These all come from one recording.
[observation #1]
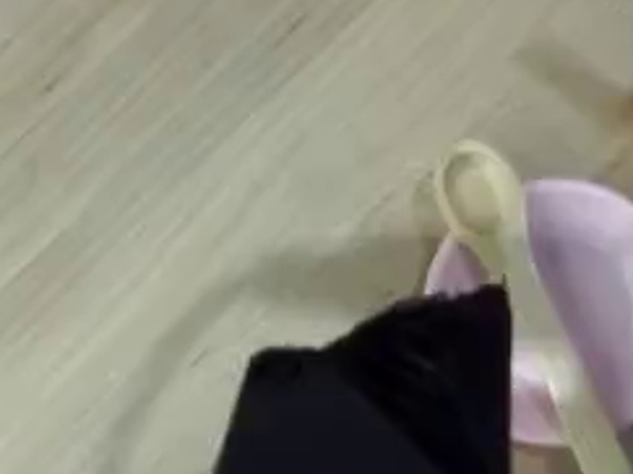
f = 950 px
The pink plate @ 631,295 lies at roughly 27.5 cm from the camera.
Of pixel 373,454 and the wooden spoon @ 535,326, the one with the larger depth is the wooden spoon @ 535,326.
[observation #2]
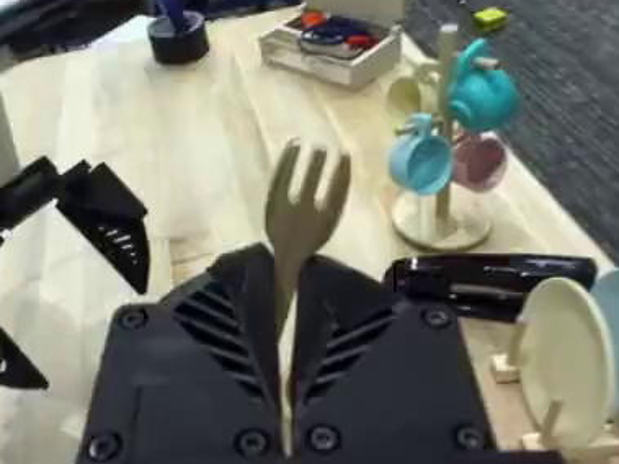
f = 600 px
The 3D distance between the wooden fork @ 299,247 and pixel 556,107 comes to 213.6 cm.
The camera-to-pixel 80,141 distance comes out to 80.3 cm.
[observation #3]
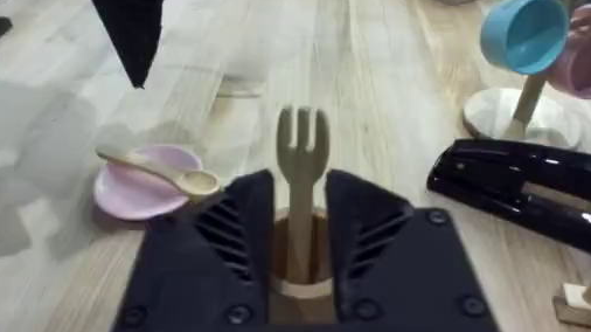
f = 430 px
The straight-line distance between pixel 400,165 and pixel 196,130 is 17.9 cm.
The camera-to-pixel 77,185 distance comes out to 32.9 cm.
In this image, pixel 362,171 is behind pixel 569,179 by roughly 7.2 cm.
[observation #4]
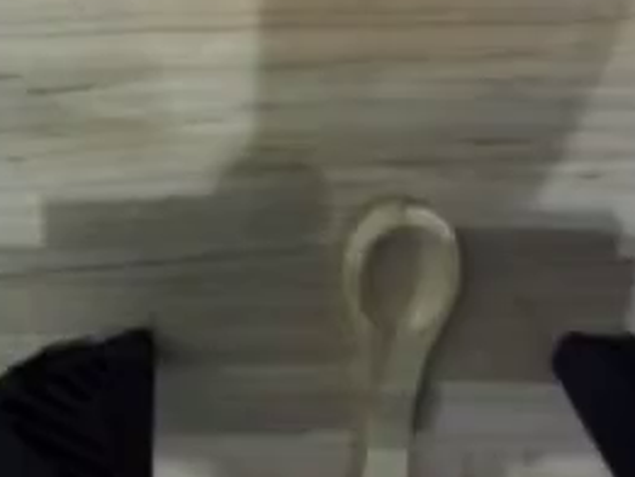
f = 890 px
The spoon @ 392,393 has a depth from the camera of 21.5 cm.
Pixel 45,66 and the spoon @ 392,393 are 11.0 cm apart.
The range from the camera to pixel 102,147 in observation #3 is 33.5 cm.
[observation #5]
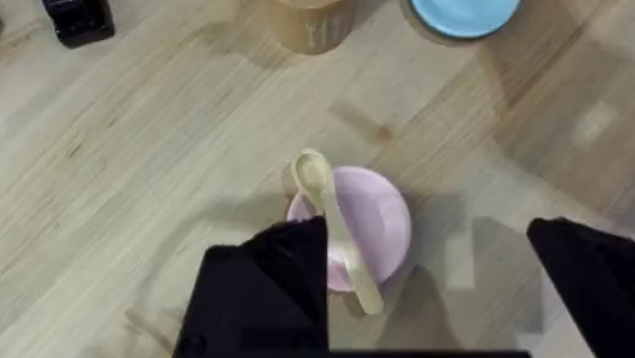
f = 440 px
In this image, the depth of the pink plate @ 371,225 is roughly 28.7 cm.
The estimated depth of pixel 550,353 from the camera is 27.8 cm.
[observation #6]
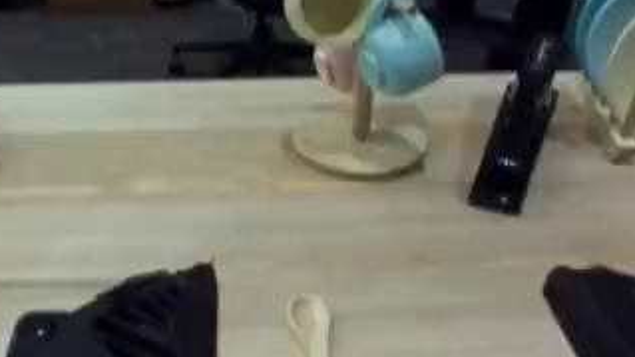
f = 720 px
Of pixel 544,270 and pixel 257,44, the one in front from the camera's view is pixel 544,270.
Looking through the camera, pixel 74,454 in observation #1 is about 30.2 cm away.
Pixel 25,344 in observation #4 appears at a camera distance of 19.4 cm.
